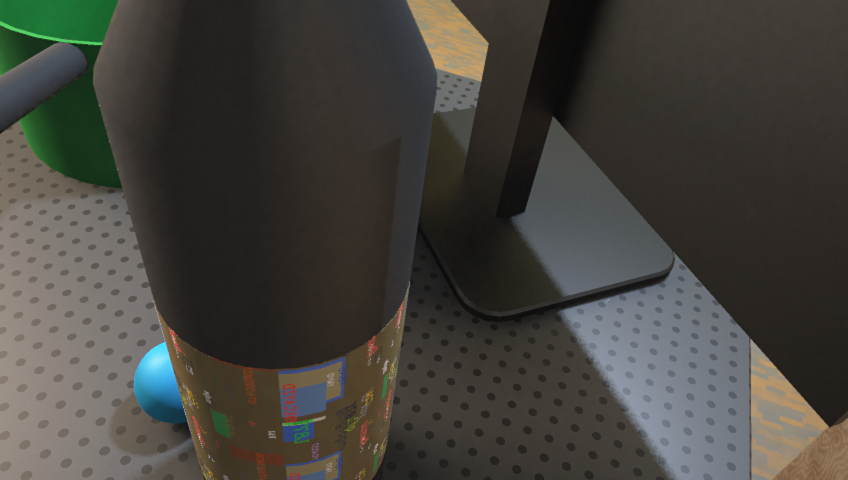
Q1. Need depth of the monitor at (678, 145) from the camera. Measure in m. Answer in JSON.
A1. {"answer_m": 0.327}

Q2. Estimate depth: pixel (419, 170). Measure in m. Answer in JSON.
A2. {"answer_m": 0.180}

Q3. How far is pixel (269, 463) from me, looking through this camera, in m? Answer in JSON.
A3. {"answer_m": 0.239}

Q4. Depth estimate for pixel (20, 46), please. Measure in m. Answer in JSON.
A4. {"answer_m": 0.396}

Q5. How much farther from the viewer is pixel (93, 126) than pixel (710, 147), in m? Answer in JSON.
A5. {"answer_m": 0.121}

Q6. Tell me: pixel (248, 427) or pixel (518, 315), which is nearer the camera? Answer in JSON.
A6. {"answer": "pixel (248, 427)"}

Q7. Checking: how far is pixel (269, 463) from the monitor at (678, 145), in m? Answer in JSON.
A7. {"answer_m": 0.242}

